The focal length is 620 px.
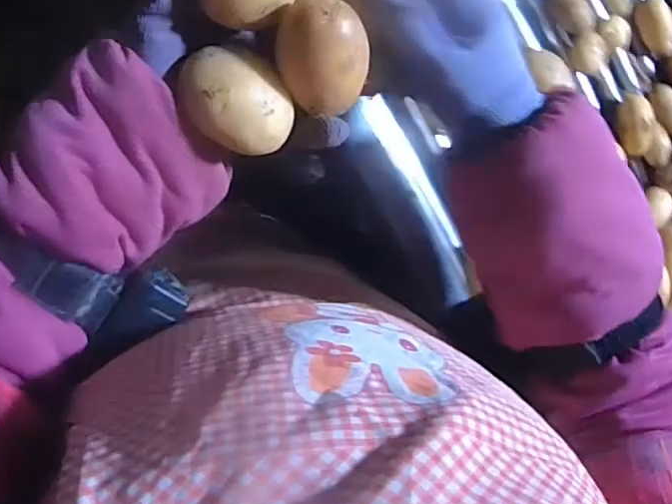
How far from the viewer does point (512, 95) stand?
0.28m

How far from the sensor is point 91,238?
271mm

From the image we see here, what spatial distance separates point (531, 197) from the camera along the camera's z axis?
0.900ft

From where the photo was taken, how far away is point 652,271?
0.30 meters

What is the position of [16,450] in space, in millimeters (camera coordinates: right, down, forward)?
(-121, 85, 214)

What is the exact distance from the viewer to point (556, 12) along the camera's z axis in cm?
49.3

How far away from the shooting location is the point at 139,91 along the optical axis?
264 millimetres

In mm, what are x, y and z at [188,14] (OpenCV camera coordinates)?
(-66, -110, 264)

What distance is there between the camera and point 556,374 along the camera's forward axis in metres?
0.33

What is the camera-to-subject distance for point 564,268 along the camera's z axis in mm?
285

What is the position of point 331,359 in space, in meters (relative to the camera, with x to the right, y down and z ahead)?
(-0.001, 0.041, 0.235)

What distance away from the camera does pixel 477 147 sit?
28.9cm
